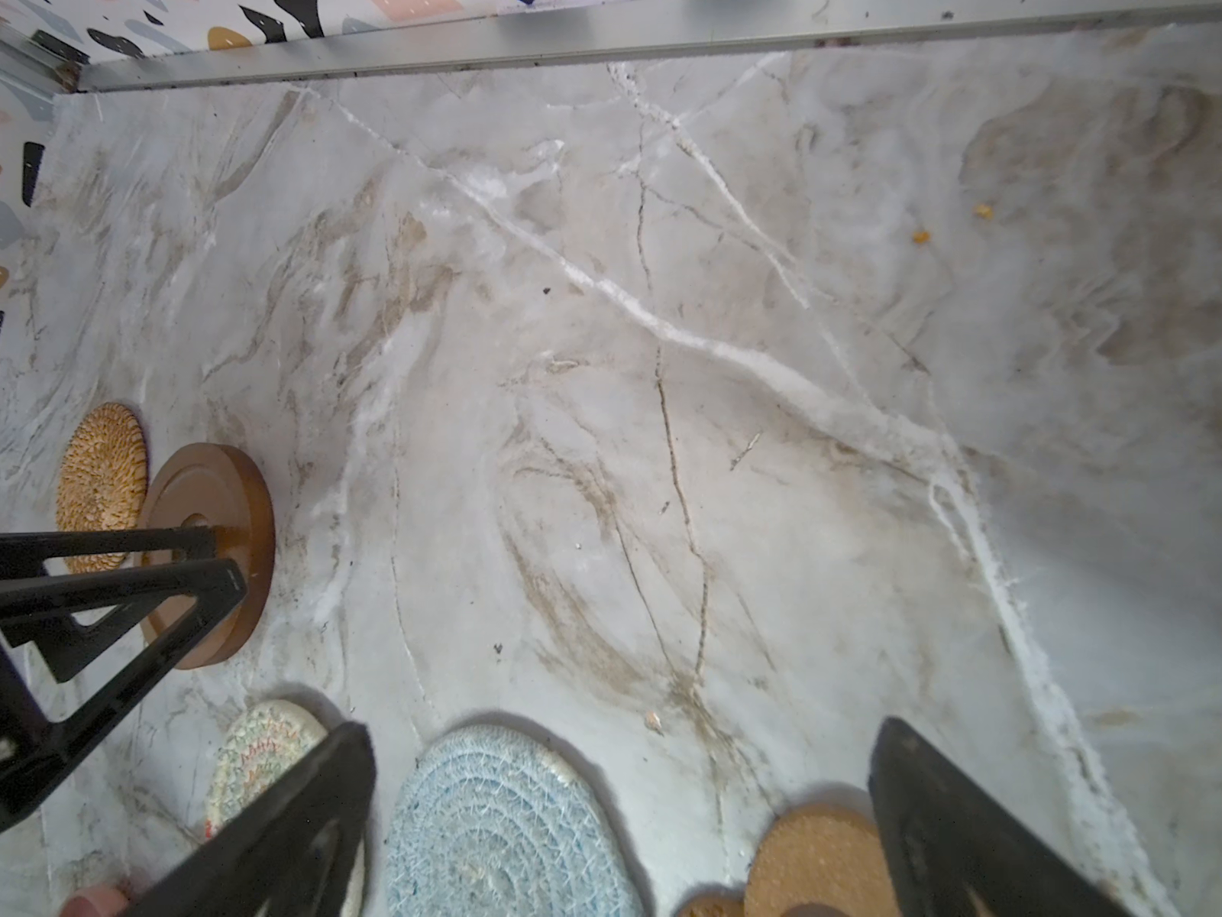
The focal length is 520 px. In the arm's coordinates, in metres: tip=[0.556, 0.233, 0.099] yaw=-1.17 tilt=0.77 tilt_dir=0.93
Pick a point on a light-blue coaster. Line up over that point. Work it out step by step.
Light-blue coaster: at (503, 842)
Spot straight below the gripper: (721, 667)
Offset right in the image ~ -0.078 m
Offset up in the image ~ -0.060 m
Image right, in the arm's axes = (cos(yaw), sin(yaw)) = (cos(-1.17), sin(-1.17)) = (0.390, -0.921)
Image up, in the arm's axes = (-sin(yaw), cos(yaw)) = (0.921, 0.390)
Move = offset right * image right + offset up * image up = -0.078 * (0.390, -0.921) + (-0.060) * (0.921, 0.390) = (-0.086, 0.048) m
Target = tip + move = (0.556, 0.233) + (-0.086, 0.048) = (0.470, 0.281) m
Length of the move = sqrt((-0.086)**2 + 0.048**2) = 0.098 m
Lined up to begin with (within 0.02 m)? 0.098 >= 0.02, so no
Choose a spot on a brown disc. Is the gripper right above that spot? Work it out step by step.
Brown disc: at (208, 488)
Spot straight below the gripper: (721, 667)
Offset right in the image ~ -0.266 m
Offset up in the image ~ 0.064 m
Image right, in the arm's axes = (cos(yaw), sin(yaw)) = (cos(-1.17), sin(-1.17)) = (0.390, -0.921)
Image up, in the arm's axes = (-sin(yaw), cos(yaw)) = (0.921, 0.390)
Move = offset right * image right + offset up * image up = -0.266 * (0.390, -0.921) + 0.064 * (0.921, 0.390) = (-0.045, 0.270) m
Target = tip + move = (0.556, 0.233) + (-0.045, 0.270) = (0.511, 0.503) m
Length of the move = sqrt((-0.045)**2 + 0.270**2) = 0.274 m
Lined up (within 0.02 m)? 0.274 >= 0.02, so no
